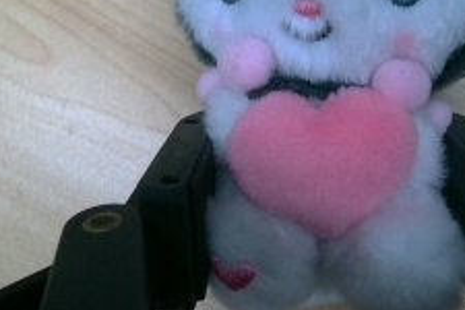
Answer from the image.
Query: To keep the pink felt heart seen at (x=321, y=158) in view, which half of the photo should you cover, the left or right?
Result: left
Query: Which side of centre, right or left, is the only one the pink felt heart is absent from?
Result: left
